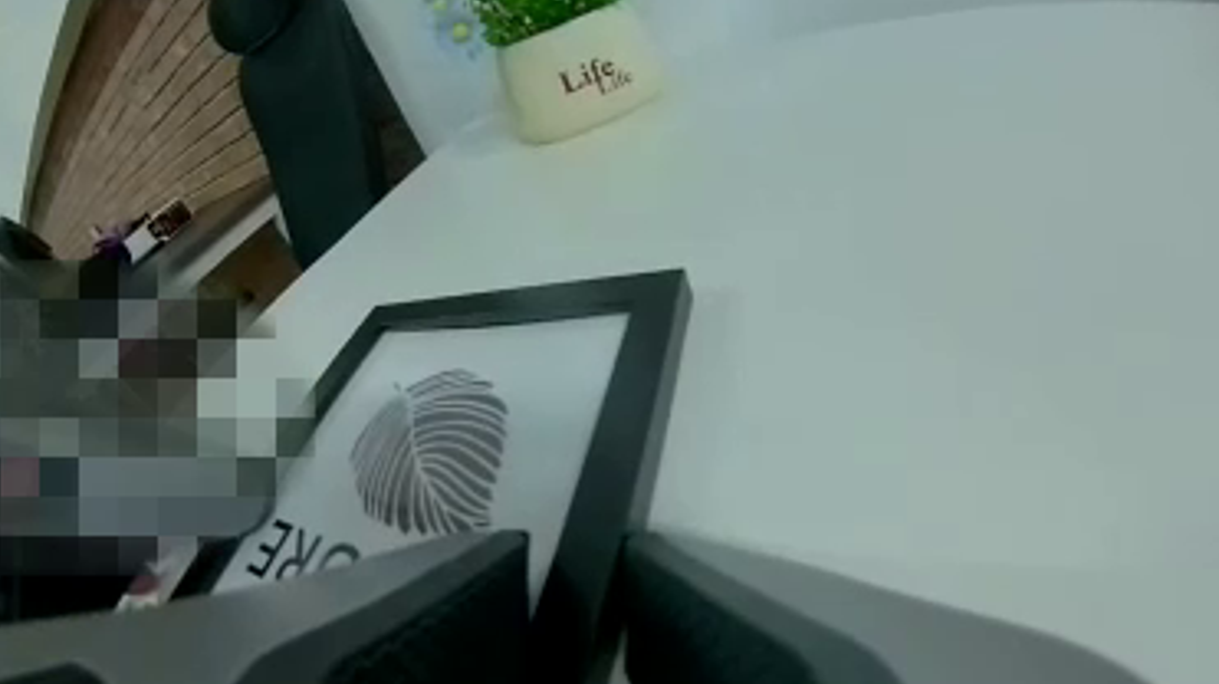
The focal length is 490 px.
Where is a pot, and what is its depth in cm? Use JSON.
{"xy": [586, 77], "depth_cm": 33.5}
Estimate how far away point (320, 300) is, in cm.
30.9
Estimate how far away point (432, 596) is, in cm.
7.4
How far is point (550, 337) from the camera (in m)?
0.165
